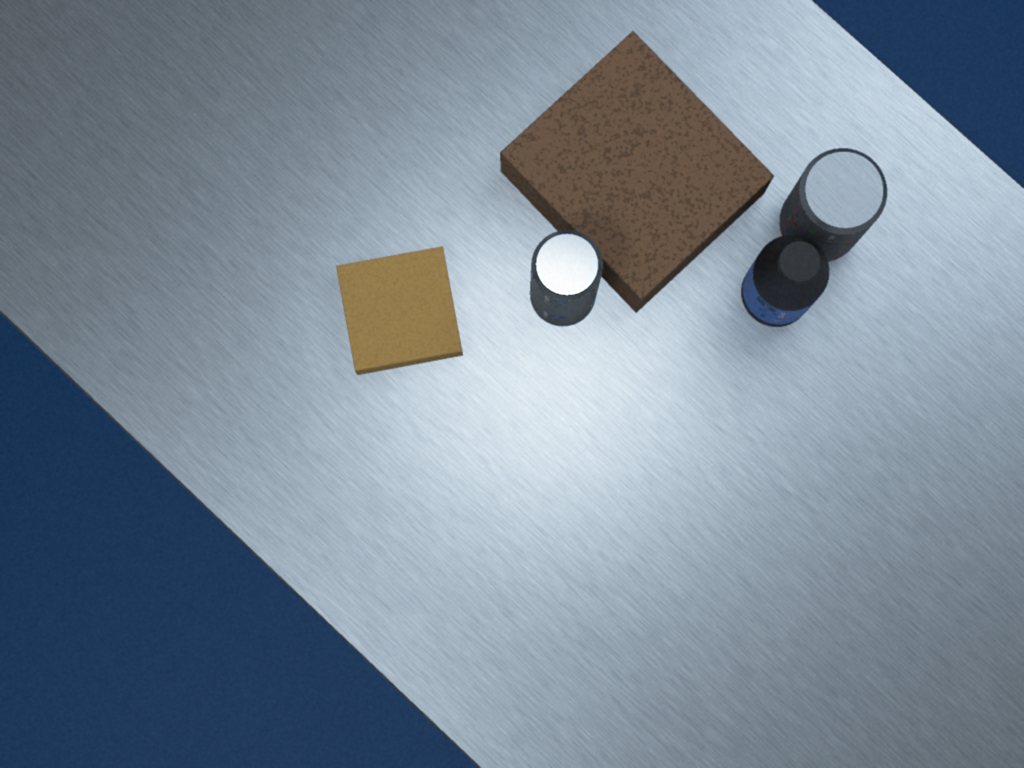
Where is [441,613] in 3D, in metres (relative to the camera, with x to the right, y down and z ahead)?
(-0.056, 0.181, 1.569)

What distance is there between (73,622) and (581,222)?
1.13 m

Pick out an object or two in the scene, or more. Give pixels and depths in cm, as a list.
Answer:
- box (635, 169): 154.5 cm

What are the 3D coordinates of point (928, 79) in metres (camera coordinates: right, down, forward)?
(0.521, -0.381, 2.495)

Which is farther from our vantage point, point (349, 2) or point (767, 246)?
point (349, 2)

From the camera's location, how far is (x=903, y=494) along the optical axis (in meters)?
1.58

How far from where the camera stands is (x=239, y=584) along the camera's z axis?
2417 millimetres

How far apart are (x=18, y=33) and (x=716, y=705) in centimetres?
78.2

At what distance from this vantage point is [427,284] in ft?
5.17

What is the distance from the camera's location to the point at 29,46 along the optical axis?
162.7 cm

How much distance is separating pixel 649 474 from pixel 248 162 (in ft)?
1.34

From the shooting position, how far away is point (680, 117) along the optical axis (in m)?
1.55

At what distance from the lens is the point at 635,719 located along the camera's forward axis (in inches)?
61.38

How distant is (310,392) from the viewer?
1.59 meters

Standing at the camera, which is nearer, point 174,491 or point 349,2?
point 349,2

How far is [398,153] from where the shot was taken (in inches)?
63.60

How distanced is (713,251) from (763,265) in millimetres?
110
